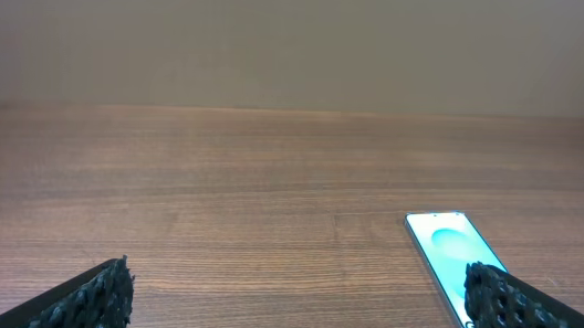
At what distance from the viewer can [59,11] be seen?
0.531 m

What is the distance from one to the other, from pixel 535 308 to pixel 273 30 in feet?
1.793

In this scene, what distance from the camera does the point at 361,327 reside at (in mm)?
277

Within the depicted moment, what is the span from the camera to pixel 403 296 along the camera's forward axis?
302 mm

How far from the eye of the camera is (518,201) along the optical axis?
42.5 centimetres

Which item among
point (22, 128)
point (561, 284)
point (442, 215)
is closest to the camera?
point (561, 284)

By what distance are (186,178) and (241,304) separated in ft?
0.639

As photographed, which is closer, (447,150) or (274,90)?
(447,150)

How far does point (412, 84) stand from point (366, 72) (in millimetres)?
86

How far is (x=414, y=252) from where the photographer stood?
0.346 meters

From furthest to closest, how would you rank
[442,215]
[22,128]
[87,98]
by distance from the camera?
[87,98] > [22,128] > [442,215]

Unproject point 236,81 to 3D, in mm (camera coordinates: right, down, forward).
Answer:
(-93, -139, 599)

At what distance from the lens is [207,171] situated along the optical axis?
0.451m

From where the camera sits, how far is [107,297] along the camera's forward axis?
8.7cm

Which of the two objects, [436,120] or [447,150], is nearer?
[447,150]

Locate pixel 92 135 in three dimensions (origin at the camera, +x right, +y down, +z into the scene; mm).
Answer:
(-284, -41, 519)

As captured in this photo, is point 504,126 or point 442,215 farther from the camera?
point 504,126

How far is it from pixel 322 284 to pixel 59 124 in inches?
18.52

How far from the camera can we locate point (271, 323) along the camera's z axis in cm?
27.7

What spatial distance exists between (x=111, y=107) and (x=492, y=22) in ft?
2.108

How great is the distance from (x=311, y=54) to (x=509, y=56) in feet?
1.122

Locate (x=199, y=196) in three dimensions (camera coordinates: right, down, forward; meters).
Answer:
(-0.103, 0.036, 0.408)

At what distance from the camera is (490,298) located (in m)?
0.087
